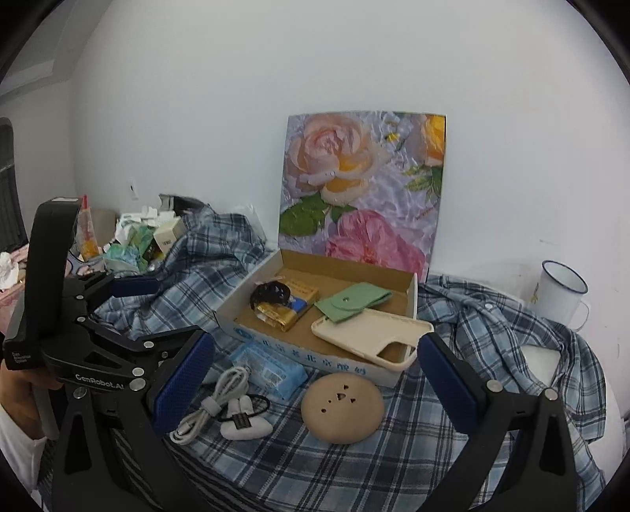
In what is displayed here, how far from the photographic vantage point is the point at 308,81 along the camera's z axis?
0.38 m

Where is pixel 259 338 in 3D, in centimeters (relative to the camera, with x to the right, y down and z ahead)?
(-6.4, 8.7, 26.8)

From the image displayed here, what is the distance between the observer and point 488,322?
25.1 centimetres

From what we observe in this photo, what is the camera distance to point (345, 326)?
11.72 inches

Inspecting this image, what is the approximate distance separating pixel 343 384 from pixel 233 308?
0.18 m

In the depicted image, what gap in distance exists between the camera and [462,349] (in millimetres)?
246

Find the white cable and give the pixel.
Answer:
[214,401]

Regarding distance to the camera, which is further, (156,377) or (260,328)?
(260,328)

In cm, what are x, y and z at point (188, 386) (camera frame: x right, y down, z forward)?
(-5.0, 4.9, 7.8)

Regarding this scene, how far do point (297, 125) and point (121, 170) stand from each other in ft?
3.26

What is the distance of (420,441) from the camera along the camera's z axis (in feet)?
0.54

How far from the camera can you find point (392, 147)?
13.56 inches

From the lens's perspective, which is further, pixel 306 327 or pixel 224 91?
pixel 224 91

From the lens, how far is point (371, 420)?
183mm

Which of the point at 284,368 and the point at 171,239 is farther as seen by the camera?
the point at 171,239

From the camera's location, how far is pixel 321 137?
39.7 centimetres

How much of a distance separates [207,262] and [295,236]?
0.622ft

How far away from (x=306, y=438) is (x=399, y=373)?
4.33 inches
